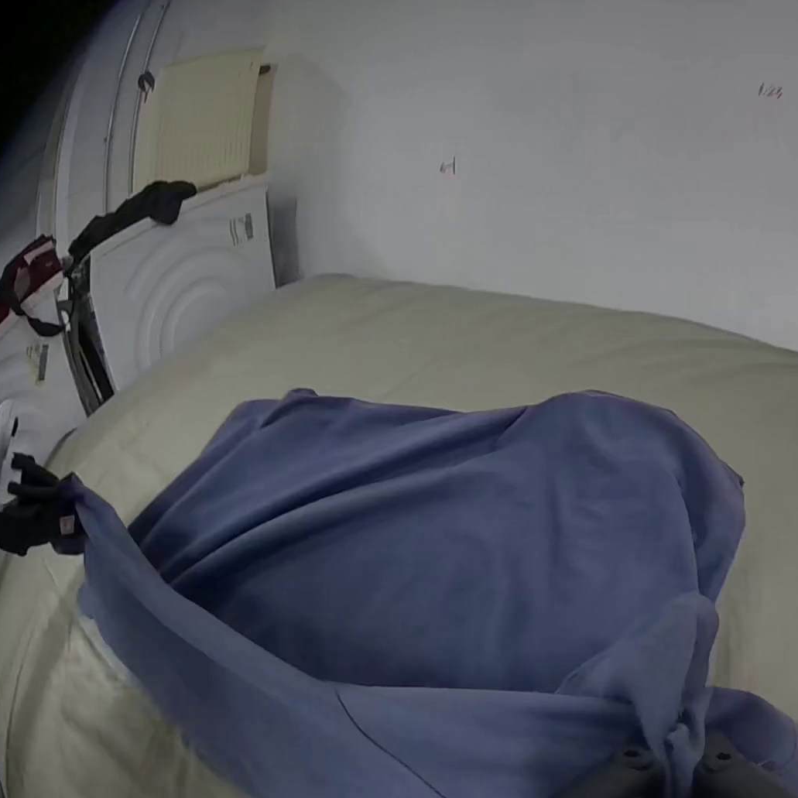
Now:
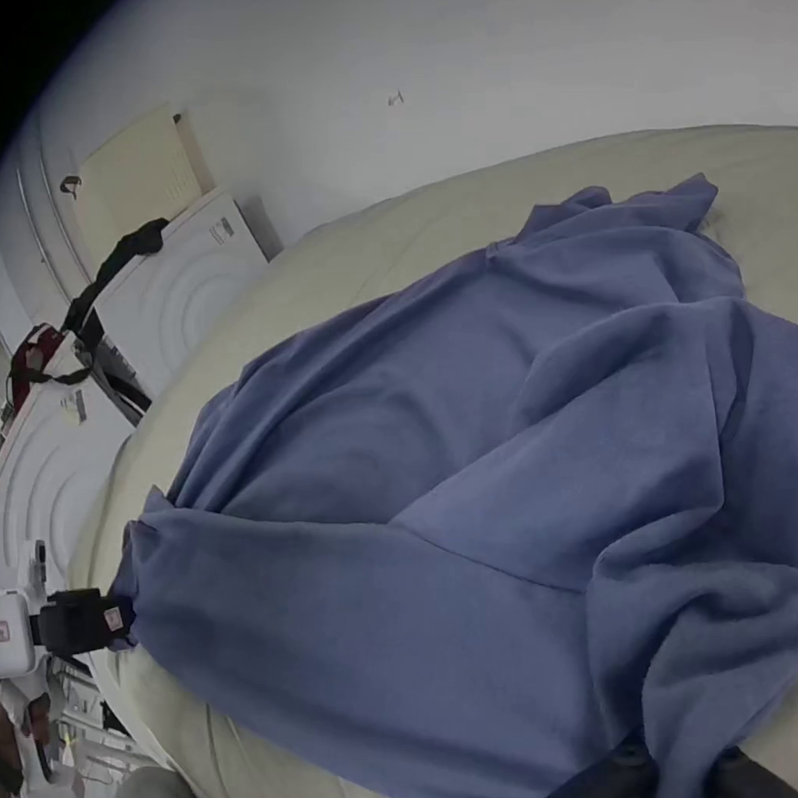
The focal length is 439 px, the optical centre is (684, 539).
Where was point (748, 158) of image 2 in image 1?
[794, 456]
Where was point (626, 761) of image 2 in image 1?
on the gripper
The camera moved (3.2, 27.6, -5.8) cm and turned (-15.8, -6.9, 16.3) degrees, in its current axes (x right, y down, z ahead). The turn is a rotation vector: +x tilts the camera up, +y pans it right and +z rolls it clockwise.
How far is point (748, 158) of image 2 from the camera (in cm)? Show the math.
In image 1: (794, 456)
Lens distortion: too large to triangulate
Depth ≈ 44.0 cm
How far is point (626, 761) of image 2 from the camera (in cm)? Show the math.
In image 1: it moves with the camera, so can't triangulate
Depth ≈ 8.8 cm
